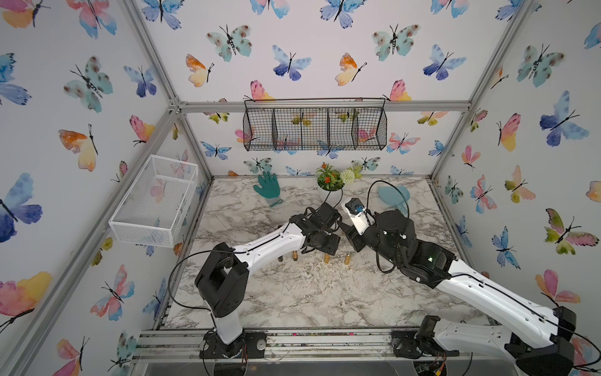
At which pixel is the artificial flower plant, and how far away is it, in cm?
(328, 178), 100.1 cm
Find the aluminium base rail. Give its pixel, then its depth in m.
(151, 346), 0.763 m
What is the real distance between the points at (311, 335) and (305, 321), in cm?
4.6
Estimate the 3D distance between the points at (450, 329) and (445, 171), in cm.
83.2
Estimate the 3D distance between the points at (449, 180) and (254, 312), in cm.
105.1
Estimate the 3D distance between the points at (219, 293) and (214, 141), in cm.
83.8
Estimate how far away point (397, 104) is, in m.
0.957
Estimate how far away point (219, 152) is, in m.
1.156
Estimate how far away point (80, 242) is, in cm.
54.6
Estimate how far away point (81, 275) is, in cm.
52.3
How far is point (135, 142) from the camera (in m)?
0.778
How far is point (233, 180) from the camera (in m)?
1.239
